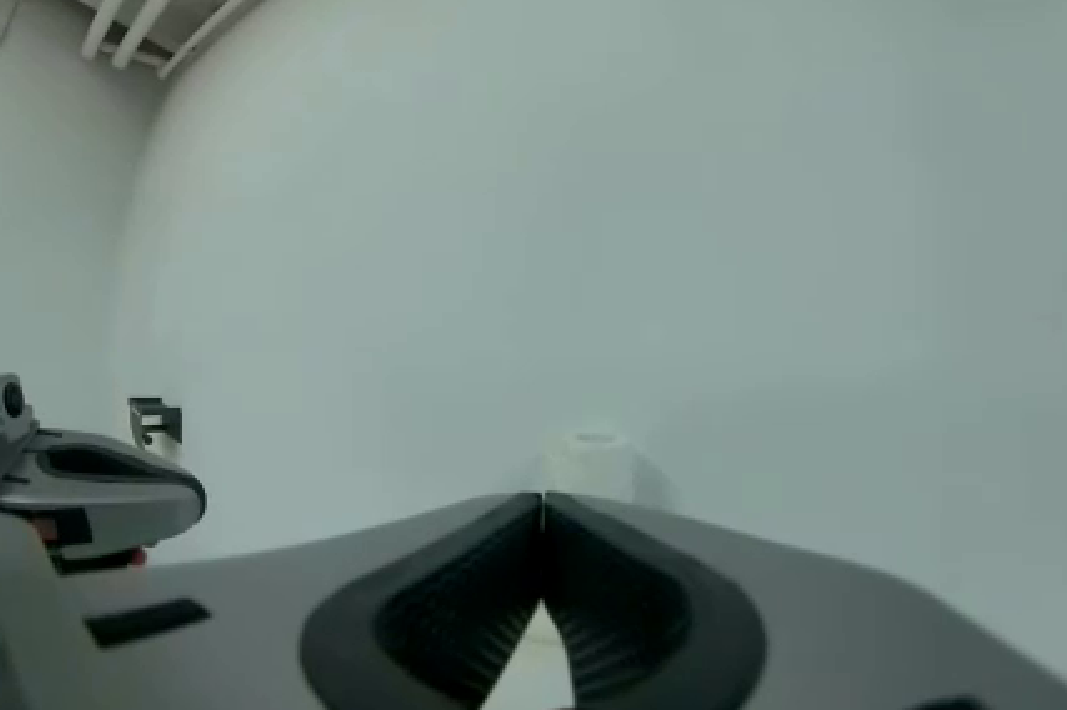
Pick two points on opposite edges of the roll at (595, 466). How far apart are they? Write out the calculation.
Real span ≈ 9.6 cm
Endpoints: (545, 466), (635, 466)
Apparent span = 635 - 545 = 90 px
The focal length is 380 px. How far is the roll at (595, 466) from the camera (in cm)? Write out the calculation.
Depth = focal length × real span / apparent span = 380 × 9.6 / 90 = 40.5 cm
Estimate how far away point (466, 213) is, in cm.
48.1
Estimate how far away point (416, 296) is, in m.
0.491
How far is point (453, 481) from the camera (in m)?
0.436
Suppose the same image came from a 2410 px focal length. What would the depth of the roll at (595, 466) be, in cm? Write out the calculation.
Depth = focal length × real span / apparent span = 2410 × 9.6 / 90 = 257.1 cm
